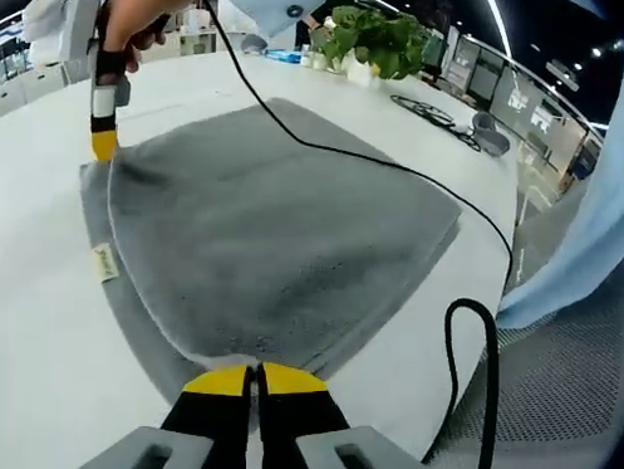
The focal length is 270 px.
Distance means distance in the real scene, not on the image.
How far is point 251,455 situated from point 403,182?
332 millimetres

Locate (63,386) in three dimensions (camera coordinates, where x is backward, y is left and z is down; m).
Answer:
(-0.089, 0.149, 0.096)

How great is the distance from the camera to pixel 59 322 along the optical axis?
0.378 ft

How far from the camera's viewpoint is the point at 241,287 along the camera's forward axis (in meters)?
0.177

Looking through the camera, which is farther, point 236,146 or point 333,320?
point 236,146

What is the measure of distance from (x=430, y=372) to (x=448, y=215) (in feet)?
0.693

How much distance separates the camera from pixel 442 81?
8.987ft

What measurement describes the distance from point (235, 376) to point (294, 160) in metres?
0.262

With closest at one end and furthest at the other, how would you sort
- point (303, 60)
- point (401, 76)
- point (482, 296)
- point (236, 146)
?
point (482, 296), point (236, 146), point (401, 76), point (303, 60)

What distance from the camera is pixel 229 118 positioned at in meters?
0.367

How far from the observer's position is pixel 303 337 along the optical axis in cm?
16.3

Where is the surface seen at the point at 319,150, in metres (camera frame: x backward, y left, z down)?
(-0.342, -0.012, -0.111)

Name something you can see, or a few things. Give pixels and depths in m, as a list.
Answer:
- grey towel [276, 235]: 0.219 m

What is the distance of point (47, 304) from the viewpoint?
0.118 meters

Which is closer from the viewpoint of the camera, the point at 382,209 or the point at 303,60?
the point at 382,209

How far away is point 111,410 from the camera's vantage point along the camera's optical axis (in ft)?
0.310

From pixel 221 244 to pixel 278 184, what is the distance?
0.098 m

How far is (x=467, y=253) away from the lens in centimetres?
27.6
